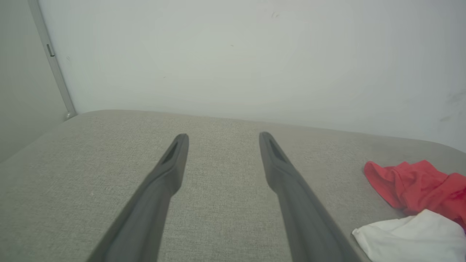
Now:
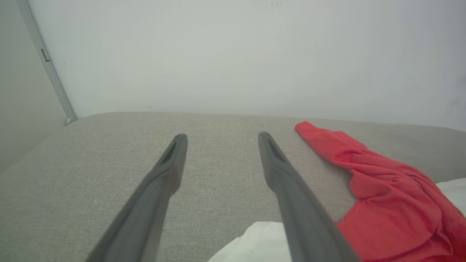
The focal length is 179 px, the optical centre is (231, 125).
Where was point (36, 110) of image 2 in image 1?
[38, 103]
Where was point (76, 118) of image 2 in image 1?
[76, 114]
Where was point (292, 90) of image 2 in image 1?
[288, 98]
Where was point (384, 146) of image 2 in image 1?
[371, 157]
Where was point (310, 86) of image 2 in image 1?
[305, 94]
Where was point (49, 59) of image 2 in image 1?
[54, 55]
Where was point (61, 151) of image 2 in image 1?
[61, 145]
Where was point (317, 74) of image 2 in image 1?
[313, 84]
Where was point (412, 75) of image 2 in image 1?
[405, 89]
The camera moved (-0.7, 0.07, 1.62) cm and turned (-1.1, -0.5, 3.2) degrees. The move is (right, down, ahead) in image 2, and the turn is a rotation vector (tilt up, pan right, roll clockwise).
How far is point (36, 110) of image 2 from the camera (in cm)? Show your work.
Match in image 1: (38, 103)
Lens distortion: too large to triangulate
Depth by eye ≈ 49.3 cm
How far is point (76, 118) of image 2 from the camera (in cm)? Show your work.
Match in image 1: (76, 114)
Lens distortion: too large to triangulate
Depth by eye ≈ 64.1 cm
